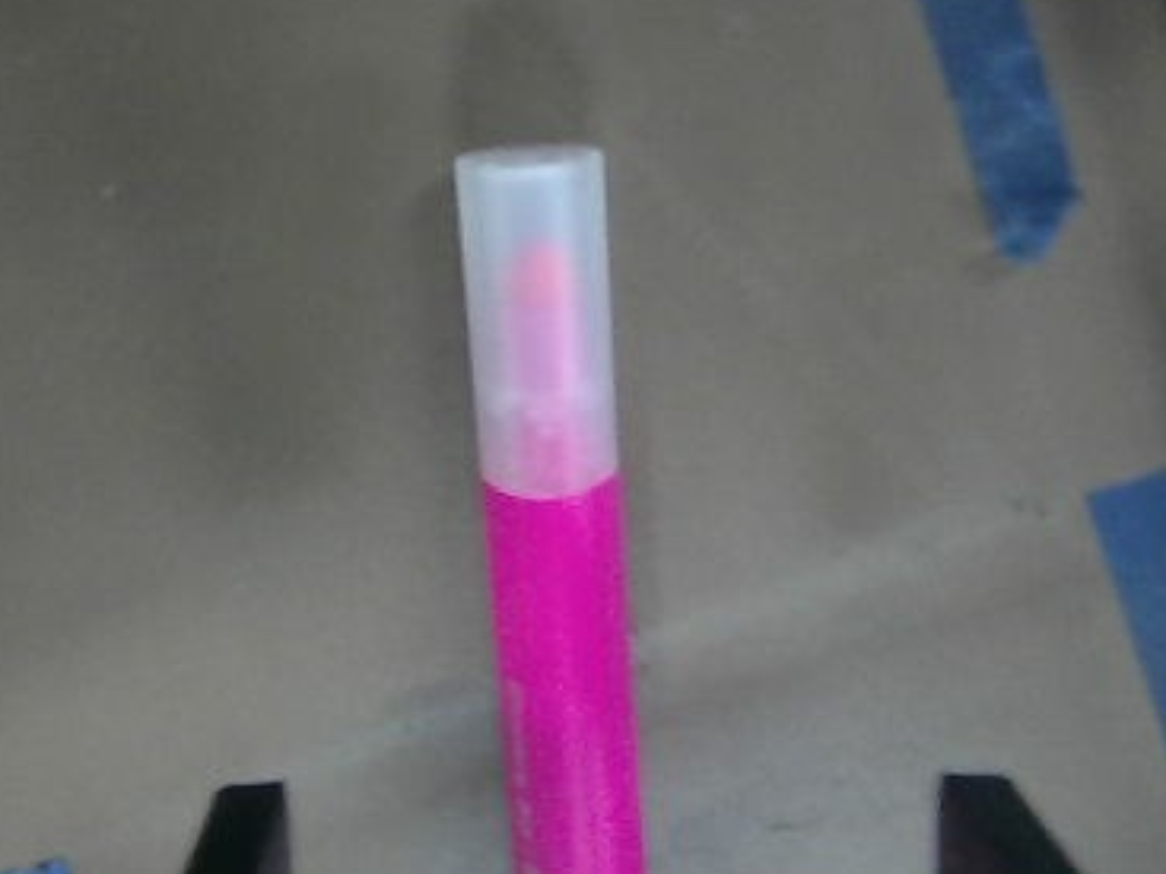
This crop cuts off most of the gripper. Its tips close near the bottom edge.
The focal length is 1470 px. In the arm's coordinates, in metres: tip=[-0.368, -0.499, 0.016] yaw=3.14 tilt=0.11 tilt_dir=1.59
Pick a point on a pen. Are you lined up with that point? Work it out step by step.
Pen: pixel (532, 204)
Going straight down, the gripper lands at: (599, 769)
Error right in the image ≈ -0.007 m
Error up in the image ≈ 0.068 m
Image right, in the arm's axes = (cos(yaw), sin(yaw)) = (cos(3.14), sin(3.14)) = (-1.000, 0.002)
Image up, in the arm's axes = (-sin(yaw), cos(yaw)) = (-0.002, -1.000)
Move = error right × image right + error up × image up = -0.007 × (-1.000, 0.002) + 0.068 × (-0.002, -1.000) = (0.007, -0.068) m
New position = tip + move = (-0.368, -0.499) + (0.007, -0.068) = (-0.361, -0.567) m
Length of the move = √(0.007² + (-0.068)²) = 0.068 m
Lined up (within 0.02 m)? 0.068 ≥ 0.02, so no
